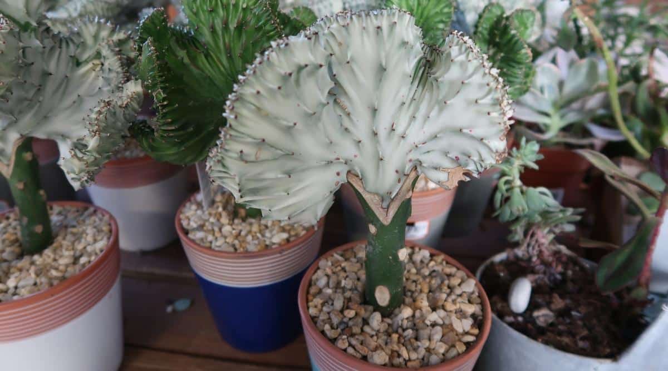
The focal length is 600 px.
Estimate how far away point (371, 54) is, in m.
0.31
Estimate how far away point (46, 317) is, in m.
0.44
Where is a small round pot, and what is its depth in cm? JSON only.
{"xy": [254, 288], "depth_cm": 49.5}
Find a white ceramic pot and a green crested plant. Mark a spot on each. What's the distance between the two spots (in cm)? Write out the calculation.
White ceramic pot: pixel (141, 200), depth ≈ 61.6 cm
Green crested plant: pixel (362, 129), depth ≈ 33.3 cm
Gap in the image plane ≈ 21.9 cm
Depth gap = 61.6 - 33.3 = 28.3 cm
Total distance = √(gap in the image plane² + depth gap²) = √(21.9² + 28.3²) = 35.8 cm
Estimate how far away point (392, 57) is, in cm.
31.4
